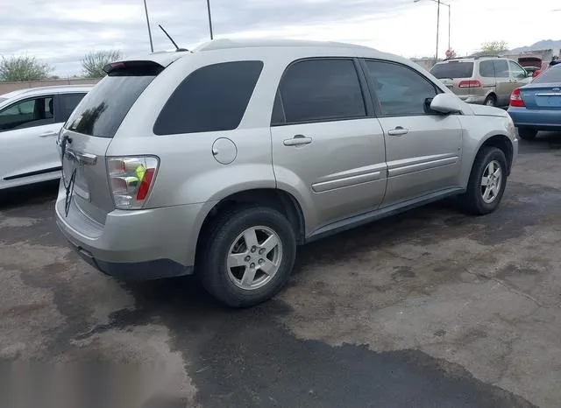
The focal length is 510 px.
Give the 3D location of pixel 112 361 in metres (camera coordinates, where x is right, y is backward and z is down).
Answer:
(-1.01, -3.07, 0.95)

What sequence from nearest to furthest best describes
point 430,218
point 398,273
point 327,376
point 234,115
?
point 327,376, point 234,115, point 398,273, point 430,218

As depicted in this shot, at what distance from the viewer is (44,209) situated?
6.64 meters

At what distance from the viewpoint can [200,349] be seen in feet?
10.3

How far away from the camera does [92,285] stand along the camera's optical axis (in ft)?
13.6

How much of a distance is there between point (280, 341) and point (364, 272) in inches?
47.8

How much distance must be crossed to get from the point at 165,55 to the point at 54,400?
2233 millimetres

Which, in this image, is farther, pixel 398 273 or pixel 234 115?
pixel 398 273

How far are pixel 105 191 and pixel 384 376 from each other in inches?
77.0

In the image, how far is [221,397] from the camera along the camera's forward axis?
8.78 ft

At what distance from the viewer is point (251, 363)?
2965mm

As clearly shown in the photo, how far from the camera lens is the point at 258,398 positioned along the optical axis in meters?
2.65

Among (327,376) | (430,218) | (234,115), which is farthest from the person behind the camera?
(430,218)

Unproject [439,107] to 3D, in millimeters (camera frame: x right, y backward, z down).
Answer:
(1417, -4535, -863)

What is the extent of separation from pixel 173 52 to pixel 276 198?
1239mm

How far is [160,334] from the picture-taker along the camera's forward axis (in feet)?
11.0

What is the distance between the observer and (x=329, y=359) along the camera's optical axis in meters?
2.96

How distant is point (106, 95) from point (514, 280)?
3.30m

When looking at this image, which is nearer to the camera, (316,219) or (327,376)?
(327,376)

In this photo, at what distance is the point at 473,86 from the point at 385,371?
11643mm

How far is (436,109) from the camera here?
4.59m

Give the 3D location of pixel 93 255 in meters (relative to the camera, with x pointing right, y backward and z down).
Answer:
(-1.19, -3.23, 0.33)

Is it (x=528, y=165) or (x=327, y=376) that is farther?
(x=528, y=165)
